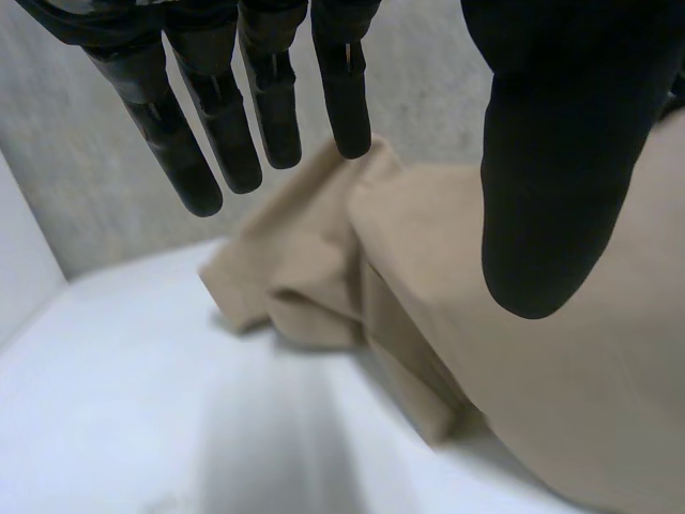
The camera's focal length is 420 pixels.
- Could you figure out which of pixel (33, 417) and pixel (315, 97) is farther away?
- pixel (315, 97)
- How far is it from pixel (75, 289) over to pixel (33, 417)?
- 346 millimetres
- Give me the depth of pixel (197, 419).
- 337 millimetres
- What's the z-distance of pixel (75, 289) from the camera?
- 680 millimetres
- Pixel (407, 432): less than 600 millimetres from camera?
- yep
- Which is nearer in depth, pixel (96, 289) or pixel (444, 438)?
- pixel (444, 438)
